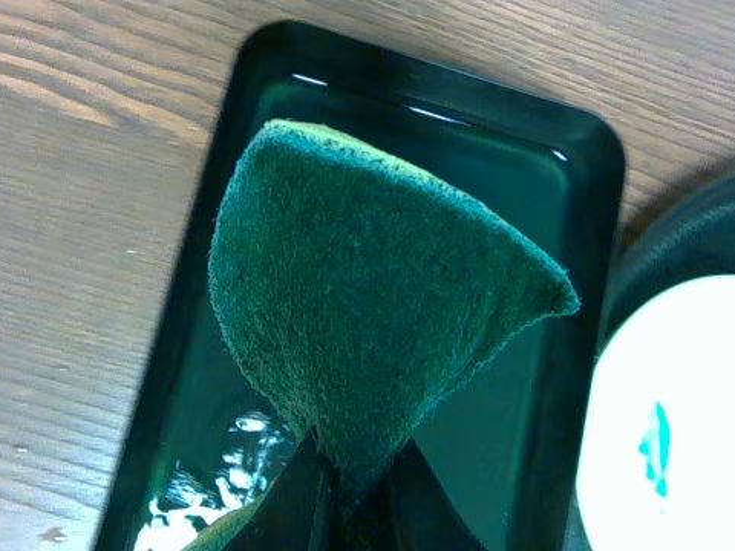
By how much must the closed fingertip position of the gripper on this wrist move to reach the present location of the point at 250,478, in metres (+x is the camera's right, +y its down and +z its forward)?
(-0.051, 0.058, 0.129)

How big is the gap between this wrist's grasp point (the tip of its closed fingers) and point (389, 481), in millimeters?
24

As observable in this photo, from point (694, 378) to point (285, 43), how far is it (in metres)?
0.273

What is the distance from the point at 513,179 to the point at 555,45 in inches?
3.53

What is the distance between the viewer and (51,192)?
0.231 m

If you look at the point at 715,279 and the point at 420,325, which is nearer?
the point at 420,325

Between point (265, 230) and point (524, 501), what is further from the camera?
point (524, 501)

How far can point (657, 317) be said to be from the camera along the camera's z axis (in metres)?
0.259

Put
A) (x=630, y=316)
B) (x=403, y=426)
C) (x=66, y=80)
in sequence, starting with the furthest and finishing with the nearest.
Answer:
(x=630, y=316) → (x=66, y=80) → (x=403, y=426)

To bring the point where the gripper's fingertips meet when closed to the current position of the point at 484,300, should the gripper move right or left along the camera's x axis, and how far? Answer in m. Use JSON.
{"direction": "right", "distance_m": 0.023}

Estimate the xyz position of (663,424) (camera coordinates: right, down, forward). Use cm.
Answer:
(15.7, 7.9, 26.4)

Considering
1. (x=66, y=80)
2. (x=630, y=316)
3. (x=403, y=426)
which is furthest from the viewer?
(x=630, y=316)

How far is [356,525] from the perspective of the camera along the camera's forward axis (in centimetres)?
8.0

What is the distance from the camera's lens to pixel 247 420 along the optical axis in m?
0.227

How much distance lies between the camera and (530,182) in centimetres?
26.8

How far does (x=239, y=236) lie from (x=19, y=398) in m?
0.195

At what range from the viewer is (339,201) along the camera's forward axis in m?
0.083

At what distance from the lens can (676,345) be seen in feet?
0.887

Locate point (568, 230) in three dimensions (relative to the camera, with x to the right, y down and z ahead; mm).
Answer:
(106, -24, 264)

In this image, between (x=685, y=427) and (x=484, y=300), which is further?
(x=685, y=427)

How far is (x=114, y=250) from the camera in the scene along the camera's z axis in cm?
23.3

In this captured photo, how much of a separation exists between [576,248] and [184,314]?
19.6 cm

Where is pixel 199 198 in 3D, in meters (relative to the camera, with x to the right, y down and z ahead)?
(-0.073, -0.034, 0.216)

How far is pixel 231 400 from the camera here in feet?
0.746

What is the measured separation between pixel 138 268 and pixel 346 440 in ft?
0.616

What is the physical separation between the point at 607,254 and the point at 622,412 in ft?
0.286

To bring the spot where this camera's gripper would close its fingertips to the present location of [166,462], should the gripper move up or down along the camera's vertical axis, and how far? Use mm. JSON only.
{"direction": "down", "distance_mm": 50}
